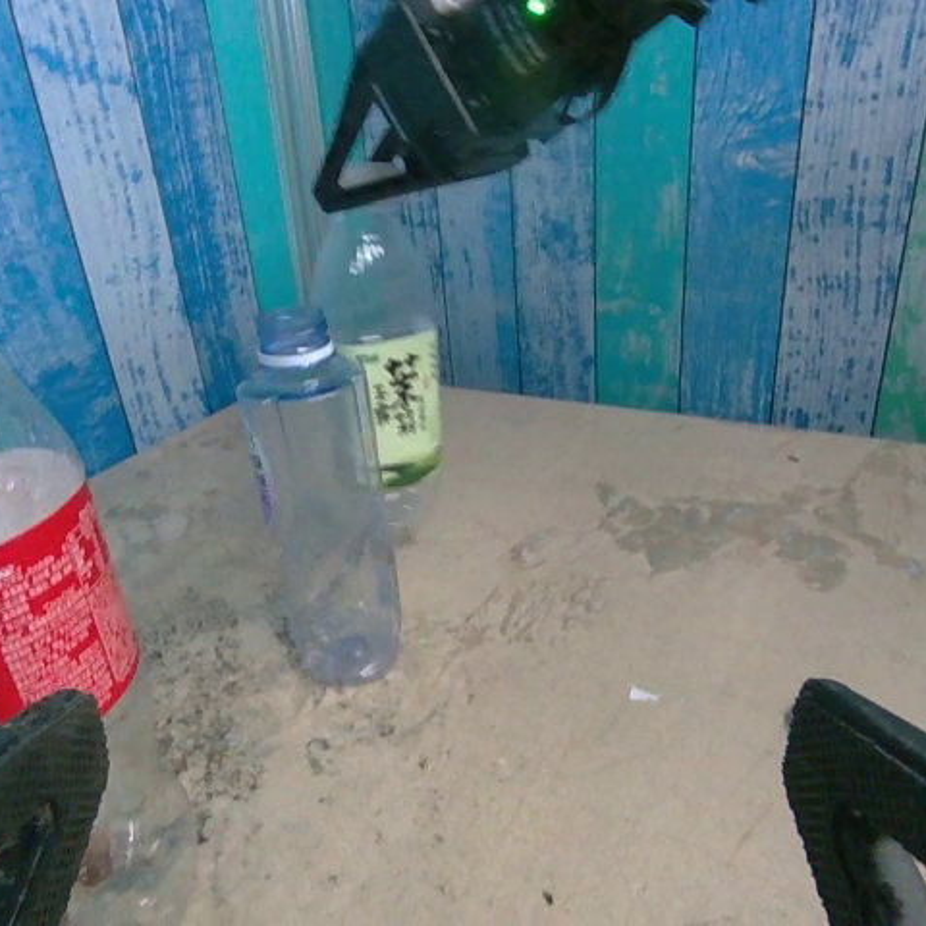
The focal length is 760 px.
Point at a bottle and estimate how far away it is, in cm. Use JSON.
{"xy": [303, 404], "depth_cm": 30.4}
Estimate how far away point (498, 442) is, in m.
0.62
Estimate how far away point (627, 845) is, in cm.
28.3
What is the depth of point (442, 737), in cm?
33.8
